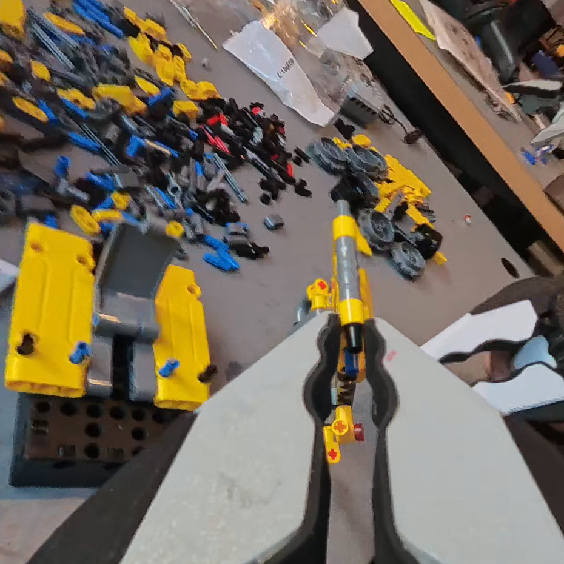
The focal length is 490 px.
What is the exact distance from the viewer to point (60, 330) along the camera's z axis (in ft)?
0.64

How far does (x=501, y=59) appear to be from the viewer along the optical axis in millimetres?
920

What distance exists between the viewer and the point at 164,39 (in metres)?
0.45

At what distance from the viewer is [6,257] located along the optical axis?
24.2cm

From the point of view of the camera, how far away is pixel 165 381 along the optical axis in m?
0.20

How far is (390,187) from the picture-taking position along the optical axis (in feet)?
1.71

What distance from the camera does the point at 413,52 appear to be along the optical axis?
0.74m

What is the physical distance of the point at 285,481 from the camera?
0.08m

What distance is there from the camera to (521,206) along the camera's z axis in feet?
2.29
